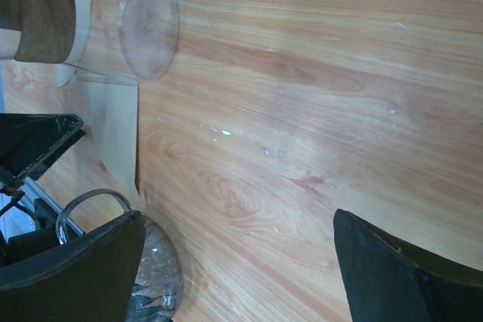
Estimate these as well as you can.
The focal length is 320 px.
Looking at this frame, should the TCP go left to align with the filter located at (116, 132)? Yes
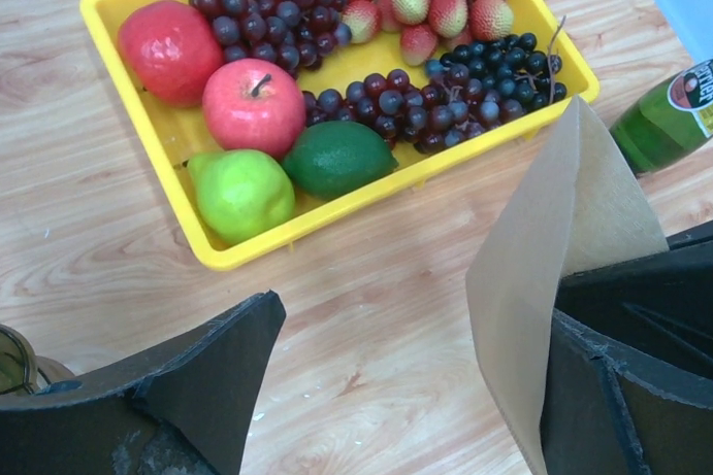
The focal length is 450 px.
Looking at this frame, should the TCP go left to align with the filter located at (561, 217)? No
